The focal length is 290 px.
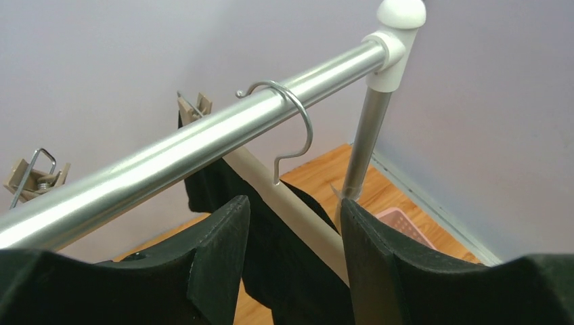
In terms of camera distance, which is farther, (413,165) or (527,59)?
(413,165)

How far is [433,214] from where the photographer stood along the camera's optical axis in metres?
0.795

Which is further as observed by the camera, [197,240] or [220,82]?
[220,82]

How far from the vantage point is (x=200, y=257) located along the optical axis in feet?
0.269

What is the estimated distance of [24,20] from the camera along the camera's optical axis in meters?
0.324

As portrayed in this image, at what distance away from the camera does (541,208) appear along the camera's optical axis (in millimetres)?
617

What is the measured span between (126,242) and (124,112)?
322 mm

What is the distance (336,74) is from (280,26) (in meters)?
0.401

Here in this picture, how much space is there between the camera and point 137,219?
1.993 ft

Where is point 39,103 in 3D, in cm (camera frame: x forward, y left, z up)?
(37.9, 33.1, 8.2)

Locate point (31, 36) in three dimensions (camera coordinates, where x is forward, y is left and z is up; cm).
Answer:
(33.5, 30.2, 14.9)

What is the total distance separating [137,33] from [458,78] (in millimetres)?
639

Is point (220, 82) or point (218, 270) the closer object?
point (218, 270)

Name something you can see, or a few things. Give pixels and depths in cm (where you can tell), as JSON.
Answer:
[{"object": "cream hanger bar", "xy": [284, 196]}, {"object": "black cloth", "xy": [284, 271]}, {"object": "steel rail", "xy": [169, 159], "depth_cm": 11.8}]

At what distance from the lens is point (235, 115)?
134 mm

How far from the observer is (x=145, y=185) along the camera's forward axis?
0.114 meters

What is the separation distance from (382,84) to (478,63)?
52.9cm

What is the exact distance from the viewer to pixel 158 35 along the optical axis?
410 millimetres
